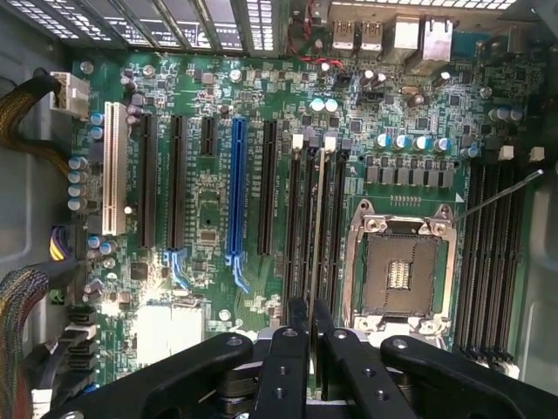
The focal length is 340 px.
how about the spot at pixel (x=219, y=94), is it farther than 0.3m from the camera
no
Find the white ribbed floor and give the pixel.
not in frame
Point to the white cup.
not found
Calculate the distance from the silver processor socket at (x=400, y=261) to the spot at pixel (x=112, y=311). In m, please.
0.20m
